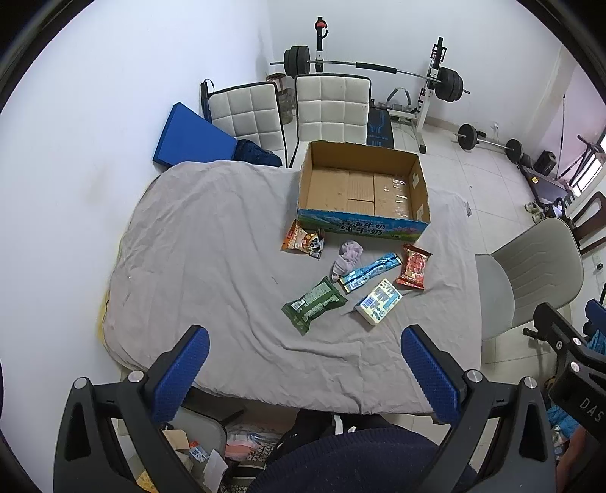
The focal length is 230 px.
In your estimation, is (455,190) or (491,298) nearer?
(491,298)

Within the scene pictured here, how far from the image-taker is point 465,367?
16.95 inches

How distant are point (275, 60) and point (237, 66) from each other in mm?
764

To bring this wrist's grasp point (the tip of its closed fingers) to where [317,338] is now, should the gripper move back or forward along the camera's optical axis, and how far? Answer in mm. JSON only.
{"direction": "forward", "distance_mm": 360}

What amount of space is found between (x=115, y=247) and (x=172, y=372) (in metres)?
0.779

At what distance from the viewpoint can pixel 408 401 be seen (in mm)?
412

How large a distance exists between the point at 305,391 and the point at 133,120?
0.982m

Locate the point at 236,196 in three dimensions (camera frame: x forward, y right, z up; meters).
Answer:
(0.668, -0.209, 0.181)

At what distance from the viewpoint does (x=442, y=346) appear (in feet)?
1.508

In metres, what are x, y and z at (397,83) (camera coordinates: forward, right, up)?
(1.559, 0.845, 1.576)

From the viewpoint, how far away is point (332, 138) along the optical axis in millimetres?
1181

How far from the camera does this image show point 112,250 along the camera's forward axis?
0.574 m

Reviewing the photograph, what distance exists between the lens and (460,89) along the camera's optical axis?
3.752 feet

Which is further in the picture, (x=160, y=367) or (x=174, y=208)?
(x=174, y=208)

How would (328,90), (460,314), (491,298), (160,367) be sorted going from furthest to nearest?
(328,90) > (491,298) > (460,314) > (160,367)

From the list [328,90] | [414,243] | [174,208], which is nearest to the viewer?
[414,243]

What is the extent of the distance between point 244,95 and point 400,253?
1.030 metres

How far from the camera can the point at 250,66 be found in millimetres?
1263

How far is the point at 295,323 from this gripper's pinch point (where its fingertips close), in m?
0.392

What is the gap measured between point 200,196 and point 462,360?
890 mm

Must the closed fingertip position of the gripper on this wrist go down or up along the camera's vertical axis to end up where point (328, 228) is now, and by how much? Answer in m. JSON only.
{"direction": "up", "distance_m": 0.103}

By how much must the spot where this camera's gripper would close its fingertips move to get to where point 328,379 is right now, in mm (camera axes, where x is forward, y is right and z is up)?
(319, 50, -233)

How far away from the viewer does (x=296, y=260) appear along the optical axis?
573 millimetres

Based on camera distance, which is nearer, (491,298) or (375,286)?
(375,286)

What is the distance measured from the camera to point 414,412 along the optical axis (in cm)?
40.0

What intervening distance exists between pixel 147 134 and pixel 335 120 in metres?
0.919

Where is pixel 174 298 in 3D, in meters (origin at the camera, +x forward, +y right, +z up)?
(0.532, -0.344, -0.111)
